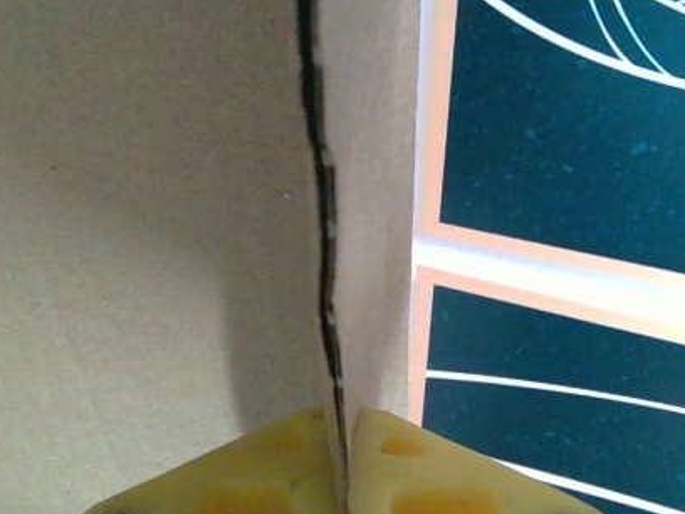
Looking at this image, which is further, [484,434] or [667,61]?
[484,434]

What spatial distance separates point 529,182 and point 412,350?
5.65 inches

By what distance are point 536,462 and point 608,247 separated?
0.565ft

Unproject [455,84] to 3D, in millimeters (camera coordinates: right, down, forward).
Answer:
(54, -83, 315)

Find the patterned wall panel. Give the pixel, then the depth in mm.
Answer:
(630, 133), 298 mm

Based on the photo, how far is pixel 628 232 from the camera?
32.5cm

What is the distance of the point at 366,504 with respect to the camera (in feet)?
0.225

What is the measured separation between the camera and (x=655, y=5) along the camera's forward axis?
26.5 centimetres

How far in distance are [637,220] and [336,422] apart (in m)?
0.279

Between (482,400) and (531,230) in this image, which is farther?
(482,400)

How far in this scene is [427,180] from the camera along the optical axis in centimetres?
35.2

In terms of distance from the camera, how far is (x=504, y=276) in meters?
0.368

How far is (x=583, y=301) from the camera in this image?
0.358 m

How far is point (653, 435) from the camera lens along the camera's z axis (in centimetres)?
39.1

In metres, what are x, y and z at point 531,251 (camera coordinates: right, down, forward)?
(0.099, -0.003, 0.352)

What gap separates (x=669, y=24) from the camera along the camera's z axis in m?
0.267

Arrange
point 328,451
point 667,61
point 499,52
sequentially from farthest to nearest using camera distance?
point 499,52
point 667,61
point 328,451

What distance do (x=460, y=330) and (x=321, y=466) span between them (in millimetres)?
332
